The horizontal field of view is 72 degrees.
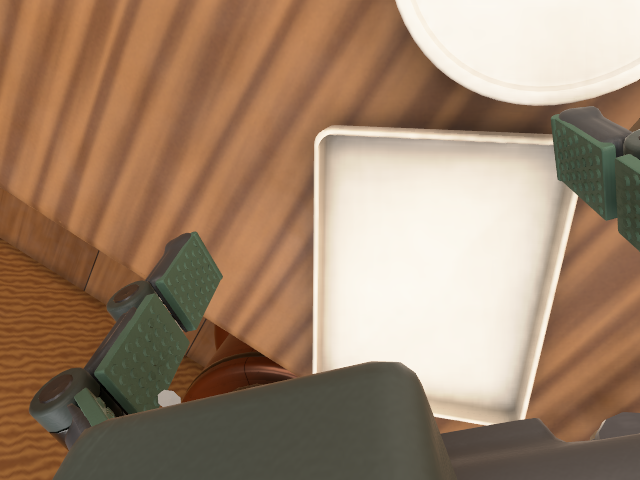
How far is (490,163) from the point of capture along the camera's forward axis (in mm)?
212

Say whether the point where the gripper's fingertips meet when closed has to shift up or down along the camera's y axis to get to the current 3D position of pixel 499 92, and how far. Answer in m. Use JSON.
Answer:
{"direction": "up", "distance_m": 0.043}

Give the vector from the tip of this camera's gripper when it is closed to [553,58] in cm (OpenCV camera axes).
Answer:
(6.8, -5.3, -0.9)

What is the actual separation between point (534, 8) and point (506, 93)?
29mm

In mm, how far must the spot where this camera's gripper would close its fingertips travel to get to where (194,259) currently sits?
70

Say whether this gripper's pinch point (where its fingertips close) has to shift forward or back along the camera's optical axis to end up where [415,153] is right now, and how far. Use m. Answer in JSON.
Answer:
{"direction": "forward", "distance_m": 0.047}

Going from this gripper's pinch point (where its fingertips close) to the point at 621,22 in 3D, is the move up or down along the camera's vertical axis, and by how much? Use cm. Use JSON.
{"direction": "up", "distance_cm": 6.2}

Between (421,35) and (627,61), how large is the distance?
0.239ft

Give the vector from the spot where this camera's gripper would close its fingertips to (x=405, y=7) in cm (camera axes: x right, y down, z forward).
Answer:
(1.5, -7.3, -0.6)

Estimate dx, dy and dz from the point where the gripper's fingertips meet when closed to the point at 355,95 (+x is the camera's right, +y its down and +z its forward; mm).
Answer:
(0, -58, 46)

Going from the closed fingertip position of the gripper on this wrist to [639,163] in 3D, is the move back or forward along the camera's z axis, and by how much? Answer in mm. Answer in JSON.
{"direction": "back", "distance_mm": 62}

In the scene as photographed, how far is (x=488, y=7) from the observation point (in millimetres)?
160

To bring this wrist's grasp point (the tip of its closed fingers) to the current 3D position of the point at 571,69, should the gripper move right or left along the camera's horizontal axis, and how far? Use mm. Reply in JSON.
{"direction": "right", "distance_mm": 75}

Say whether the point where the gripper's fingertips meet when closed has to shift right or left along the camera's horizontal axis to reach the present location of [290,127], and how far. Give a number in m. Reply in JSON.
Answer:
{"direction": "left", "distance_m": 0.033}

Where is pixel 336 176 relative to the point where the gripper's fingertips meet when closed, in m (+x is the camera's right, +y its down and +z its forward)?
(-0.009, -0.020, 0.060)

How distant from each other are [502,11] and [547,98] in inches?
1.41

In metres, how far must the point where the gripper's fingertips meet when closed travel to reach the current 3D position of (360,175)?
0.060

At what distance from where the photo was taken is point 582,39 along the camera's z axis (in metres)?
0.158

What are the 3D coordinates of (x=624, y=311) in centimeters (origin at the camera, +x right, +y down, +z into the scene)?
(15.6, 3.7, 22.6)

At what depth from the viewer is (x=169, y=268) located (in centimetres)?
15.8
